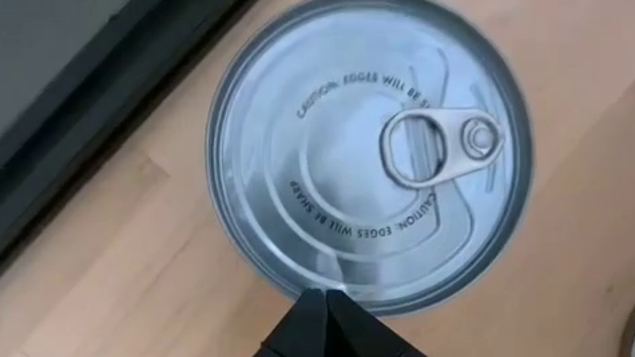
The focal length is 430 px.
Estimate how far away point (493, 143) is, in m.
0.116
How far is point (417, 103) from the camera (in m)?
0.116
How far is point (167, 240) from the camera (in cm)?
14.2
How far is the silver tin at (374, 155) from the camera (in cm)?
11.6
